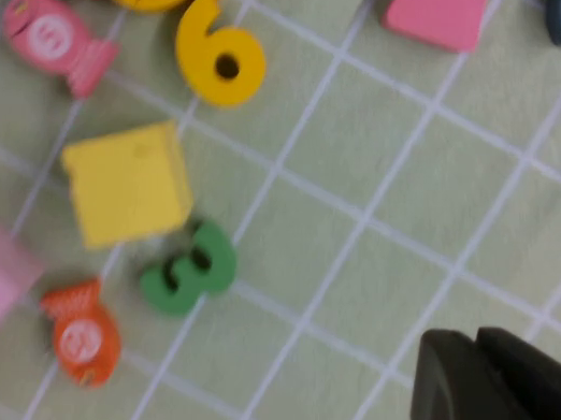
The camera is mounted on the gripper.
Estimate how far the pink fish at column 51, row 40 lies from the orange fish at column 83, row 337 in the physical scene. Answer: Estimated: 111 mm.
I need the width of the yellow cube at column 129, row 182. Answer: Somewhere near 43 mm.
Which one is closer to the lens, the green gridded table at column 346, row 273 or the yellow cube at column 129, row 182, in this image? Answer: The yellow cube is the nearer one.
